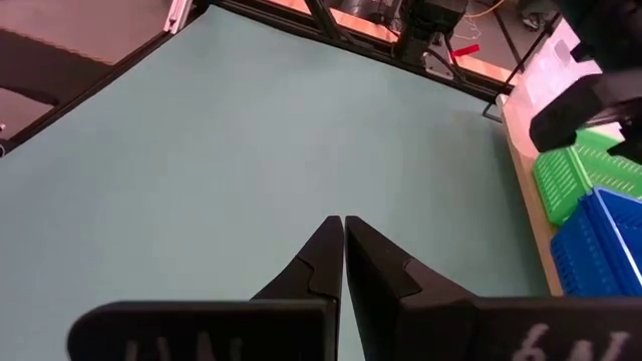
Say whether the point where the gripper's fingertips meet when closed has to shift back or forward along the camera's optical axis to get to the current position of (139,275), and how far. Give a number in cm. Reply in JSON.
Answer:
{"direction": "forward", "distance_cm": 14.3}

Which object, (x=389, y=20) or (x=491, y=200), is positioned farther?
(x=389, y=20)

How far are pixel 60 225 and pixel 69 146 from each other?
0.294ft

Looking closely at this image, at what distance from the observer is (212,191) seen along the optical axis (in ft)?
1.045

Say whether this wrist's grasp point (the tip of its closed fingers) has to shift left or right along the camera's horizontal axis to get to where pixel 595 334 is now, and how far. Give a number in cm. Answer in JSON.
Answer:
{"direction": "right", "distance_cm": 2.1}

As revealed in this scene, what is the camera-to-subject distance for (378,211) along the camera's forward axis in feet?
1.162

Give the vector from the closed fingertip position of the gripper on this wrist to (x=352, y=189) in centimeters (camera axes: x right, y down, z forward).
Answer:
(2.3, -0.8, 25.7)

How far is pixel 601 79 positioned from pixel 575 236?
184 millimetres

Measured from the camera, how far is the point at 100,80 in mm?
379

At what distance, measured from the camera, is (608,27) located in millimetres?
201

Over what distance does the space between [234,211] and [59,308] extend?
0.144 meters

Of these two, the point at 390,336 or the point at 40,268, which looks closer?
the point at 390,336

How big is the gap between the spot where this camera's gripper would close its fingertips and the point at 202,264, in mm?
201

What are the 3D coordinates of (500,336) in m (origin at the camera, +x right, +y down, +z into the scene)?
(0.020, 0.018, 0.037)

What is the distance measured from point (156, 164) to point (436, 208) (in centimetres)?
30.4

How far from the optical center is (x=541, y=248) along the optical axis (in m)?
0.329

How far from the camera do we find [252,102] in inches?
16.59

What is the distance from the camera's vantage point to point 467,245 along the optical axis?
352mm

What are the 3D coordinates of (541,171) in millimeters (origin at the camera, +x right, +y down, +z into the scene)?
(250, -9, 372)

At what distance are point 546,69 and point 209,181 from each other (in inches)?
16.38

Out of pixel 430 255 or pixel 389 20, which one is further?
pixel 389 20

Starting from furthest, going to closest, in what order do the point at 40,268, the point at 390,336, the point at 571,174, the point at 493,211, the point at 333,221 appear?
the point at 493,211
the point at 571,174
the point at 40,268
the point at 333,221
the point at 390,336

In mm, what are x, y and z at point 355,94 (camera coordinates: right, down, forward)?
(50, -128, 491)

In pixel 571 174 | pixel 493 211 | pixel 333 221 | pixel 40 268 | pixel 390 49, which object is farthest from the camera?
pixel 390 49

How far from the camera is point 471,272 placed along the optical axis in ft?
1.085

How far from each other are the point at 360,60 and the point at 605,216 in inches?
16.58

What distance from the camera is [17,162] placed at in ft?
0.942
